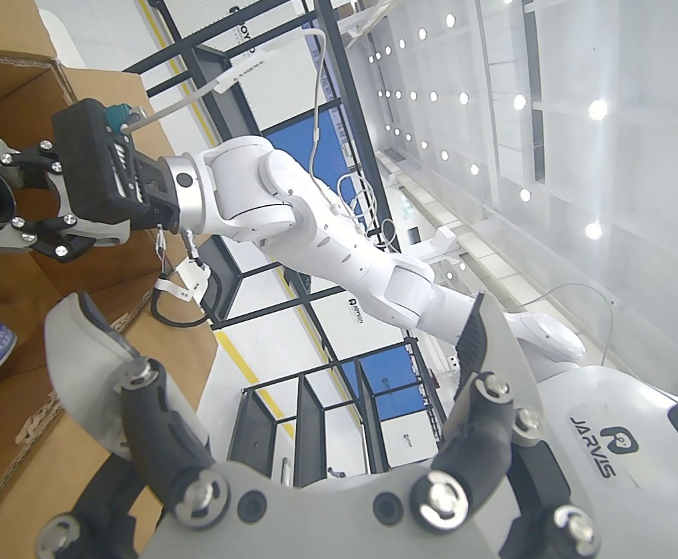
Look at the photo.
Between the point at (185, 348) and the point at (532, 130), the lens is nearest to the point at (185, 348).
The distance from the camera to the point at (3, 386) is 0.8 ft.
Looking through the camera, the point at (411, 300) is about 1.5 ft away.
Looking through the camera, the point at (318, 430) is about 5.9 ft away.
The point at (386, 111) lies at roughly 21.9 ft from the camera.
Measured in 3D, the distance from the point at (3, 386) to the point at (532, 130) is 19.3 ft.
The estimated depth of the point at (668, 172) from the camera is 10.2 ft.
